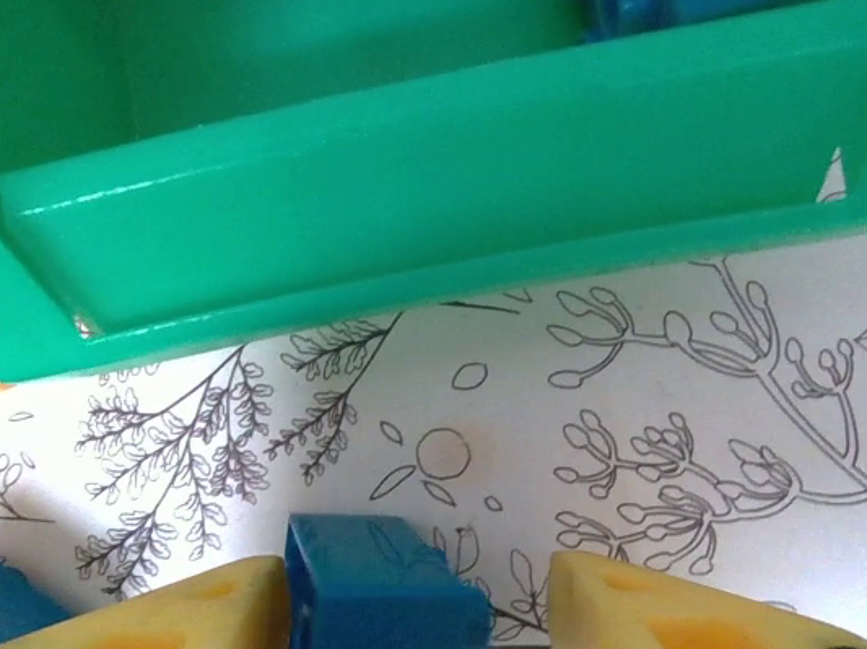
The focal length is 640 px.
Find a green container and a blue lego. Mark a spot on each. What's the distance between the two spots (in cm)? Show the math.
Green container: at (181, 150), depth ≈ 6.3 cm
Blue lego: at (386, 622), depth ≈ 7.7 cm
Gap across the image ≈ 5.7 cm
Depth gap = 7.7 - 6.3 = 1.4 cm
Straight-line distance = √(gap across the image² + depth gap²) = √(5.7² + 1.4²) = 5.9 cm
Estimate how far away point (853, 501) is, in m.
0.101
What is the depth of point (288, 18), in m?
0.107
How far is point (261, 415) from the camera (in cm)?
11.1
